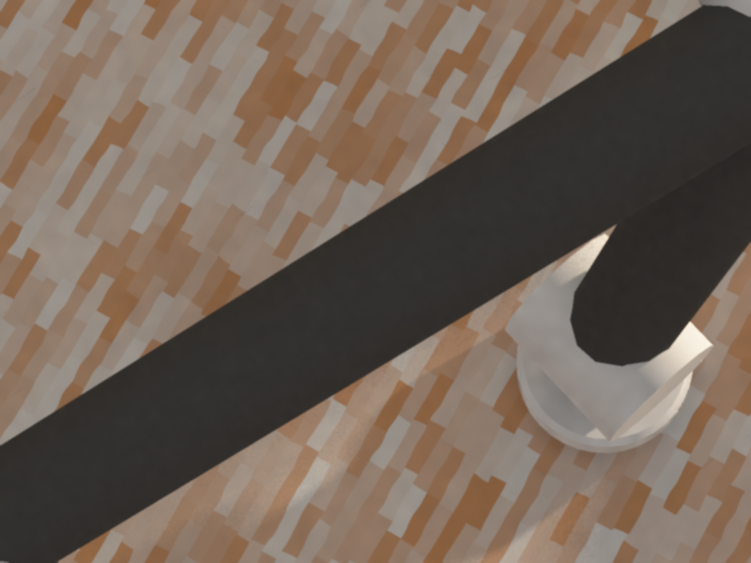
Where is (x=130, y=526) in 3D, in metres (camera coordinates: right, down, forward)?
(-0.148, 0.148, 1.319)

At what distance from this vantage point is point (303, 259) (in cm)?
95.9

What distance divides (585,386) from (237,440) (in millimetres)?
286

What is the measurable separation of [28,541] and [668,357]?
0.377 meters

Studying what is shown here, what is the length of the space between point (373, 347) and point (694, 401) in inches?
16.36

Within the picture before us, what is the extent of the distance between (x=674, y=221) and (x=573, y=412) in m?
0.262

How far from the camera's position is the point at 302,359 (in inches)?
37.24

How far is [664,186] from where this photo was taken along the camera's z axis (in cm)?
91.6

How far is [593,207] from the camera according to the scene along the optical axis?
0.915 meters

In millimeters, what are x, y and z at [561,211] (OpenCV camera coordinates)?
(78, -29, 914)

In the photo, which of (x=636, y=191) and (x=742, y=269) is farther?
(x=742, y=269)

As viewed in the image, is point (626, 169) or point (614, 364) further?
point (614, 364)

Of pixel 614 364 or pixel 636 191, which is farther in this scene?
pixel 614 364

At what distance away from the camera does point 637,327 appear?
1137mm

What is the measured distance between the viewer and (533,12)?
137.0cm

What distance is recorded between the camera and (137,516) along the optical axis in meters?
1.320

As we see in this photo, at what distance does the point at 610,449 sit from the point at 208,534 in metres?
0.246

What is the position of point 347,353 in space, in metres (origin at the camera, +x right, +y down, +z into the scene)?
(-0.012, 0.031, 0.945)

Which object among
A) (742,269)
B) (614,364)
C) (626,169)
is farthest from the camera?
(742,269)

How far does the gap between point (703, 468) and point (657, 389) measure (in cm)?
14.4

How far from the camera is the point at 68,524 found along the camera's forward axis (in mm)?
985

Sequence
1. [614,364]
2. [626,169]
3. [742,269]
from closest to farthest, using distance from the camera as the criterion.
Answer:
[626,169], [614,364], [742,269]

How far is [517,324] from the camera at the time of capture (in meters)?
1.208
